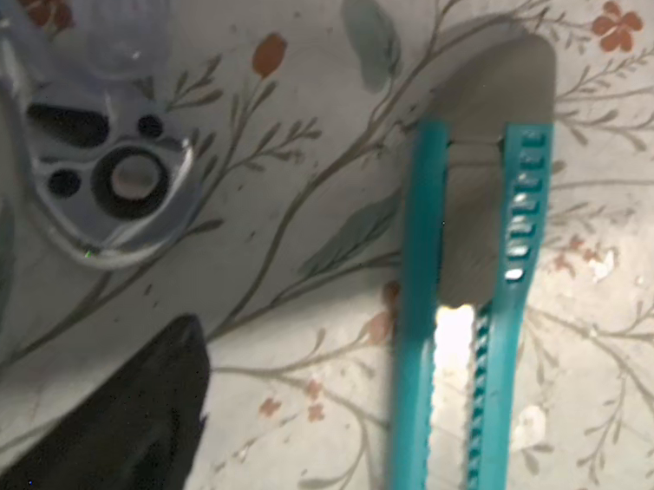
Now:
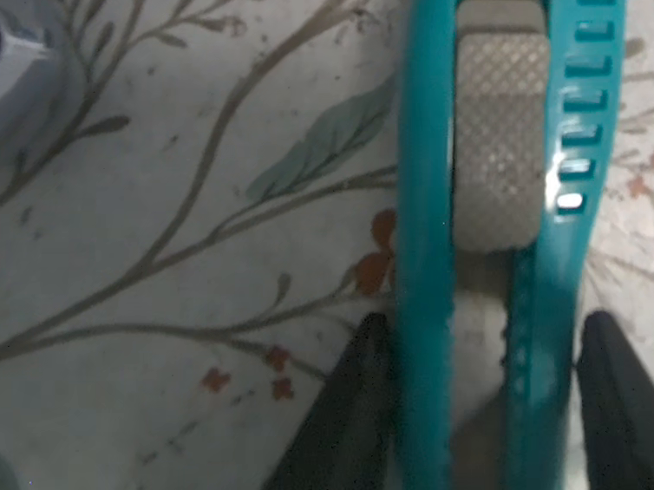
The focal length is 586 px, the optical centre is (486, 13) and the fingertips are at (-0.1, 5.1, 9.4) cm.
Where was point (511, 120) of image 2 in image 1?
[478, 222]
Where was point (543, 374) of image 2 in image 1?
[494, 396]
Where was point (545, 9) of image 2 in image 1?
[501, 150]
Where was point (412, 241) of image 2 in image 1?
[411, 305]
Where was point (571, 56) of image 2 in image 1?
[517, 179]
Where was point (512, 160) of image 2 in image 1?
[477, 248]
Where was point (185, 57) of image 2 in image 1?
[263, 178]
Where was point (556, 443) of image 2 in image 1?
[502, 447]
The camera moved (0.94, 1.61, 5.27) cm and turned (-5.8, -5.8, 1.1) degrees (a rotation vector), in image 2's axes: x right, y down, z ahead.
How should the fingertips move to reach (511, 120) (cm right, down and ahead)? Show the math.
Match in image 1: (478, 222)
Lens distortion: small, but non-square pixels can throw off triangulation
Depth ≈ 8.3 cm
Right of the camera = (x - centre x) × depth / focal length = (511 - 486) × 8.3 / 586 = 0.4 cm
Down from the camera = (y - centre y) × depth / focal length = (120 - 13) × 8.3 / 586 = 1.5 cm
From the fingertips = (right, down, depth) - fingertips = (0.4, 1.5, 8.3) - (-0.1, 5.1, 9.4) = (0.5, -3.6, -1.1) cm
Is that point where the fingertips would close? no
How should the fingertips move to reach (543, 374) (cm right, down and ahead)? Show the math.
Match in image 1: (494, 396)
Lens distortion: small, but non-square pixels can throw off triangulation
Depth ≈ 8.9 cm
Right of the camera ≈ 0.9 cm
Down from the camera ≈ 5.1 cm
From the fingertips = (right, down, depth) - fingertips = (0.9, 5.1, 8.9) - (-0.1, 5.1, 9.4) = (1.0, 0.0, -0.5) cm
Is that point where the fingertips would close? yes
